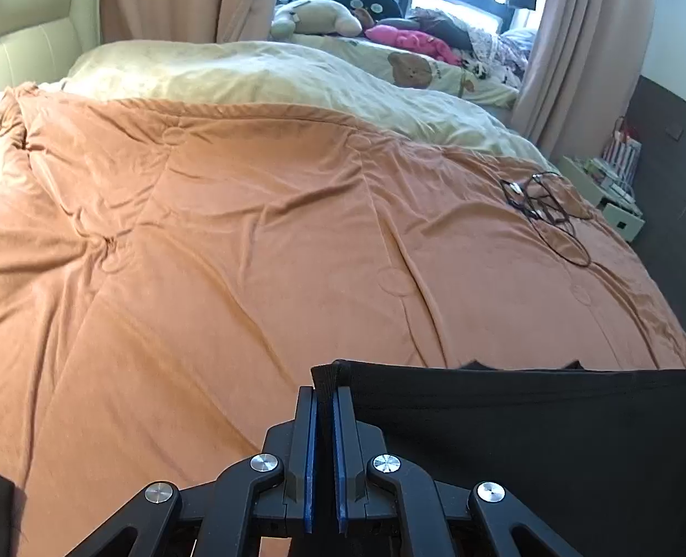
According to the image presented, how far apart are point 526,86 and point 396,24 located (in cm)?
63.9

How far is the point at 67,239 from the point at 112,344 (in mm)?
213

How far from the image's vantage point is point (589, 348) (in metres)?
0.430

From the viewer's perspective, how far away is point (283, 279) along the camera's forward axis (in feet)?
1.354

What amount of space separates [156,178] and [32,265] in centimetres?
28.1

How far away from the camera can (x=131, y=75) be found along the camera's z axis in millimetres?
624

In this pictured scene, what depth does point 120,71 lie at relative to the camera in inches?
25.04

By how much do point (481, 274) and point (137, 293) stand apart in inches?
18.79

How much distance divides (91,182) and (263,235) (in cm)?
35.4

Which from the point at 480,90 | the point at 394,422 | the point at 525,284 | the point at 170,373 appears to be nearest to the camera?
the point at 394,422

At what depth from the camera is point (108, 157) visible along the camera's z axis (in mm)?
510

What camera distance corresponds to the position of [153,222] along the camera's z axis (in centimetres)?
44.5

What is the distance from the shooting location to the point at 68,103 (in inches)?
19.48

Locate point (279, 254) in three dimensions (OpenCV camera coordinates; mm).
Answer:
(-83, -32, 444)

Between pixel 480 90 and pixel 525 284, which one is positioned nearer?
pixel 525 284

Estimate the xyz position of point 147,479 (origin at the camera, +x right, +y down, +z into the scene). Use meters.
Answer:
(-0.160, 0.163, 0.211)

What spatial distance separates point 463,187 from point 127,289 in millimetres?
640

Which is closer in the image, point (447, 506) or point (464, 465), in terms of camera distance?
point (447, 506)

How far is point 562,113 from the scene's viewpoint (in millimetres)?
1209

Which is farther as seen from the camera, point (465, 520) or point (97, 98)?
point (97, 98)

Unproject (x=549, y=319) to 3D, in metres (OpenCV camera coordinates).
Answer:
(0.321, 0.056, 0.455)

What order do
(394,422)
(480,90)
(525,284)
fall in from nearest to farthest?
(394,422) < (525,284) < (480,90)

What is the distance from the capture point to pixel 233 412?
0.277 m
